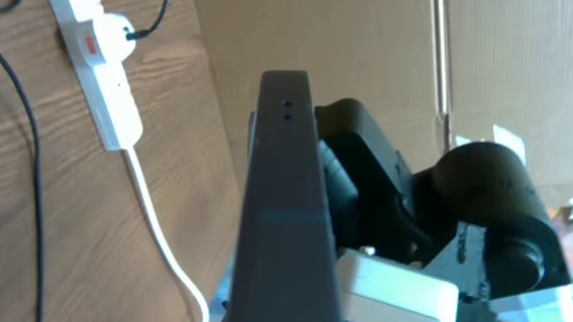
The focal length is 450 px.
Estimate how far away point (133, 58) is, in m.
0.61
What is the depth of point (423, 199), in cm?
27.8
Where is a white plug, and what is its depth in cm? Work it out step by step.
Position in the image: (95, 29)
Edge pixels: (73, 64), (135, 41)
Size in the image = √((135 − 73)² + (64 − 41)²) = 66 px
Physical size ≈ 7.0 cm
Distance = focal length × physical size / size in the image = 450 × 7.0 / 66 = 47.7 cm
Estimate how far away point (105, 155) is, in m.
0.53
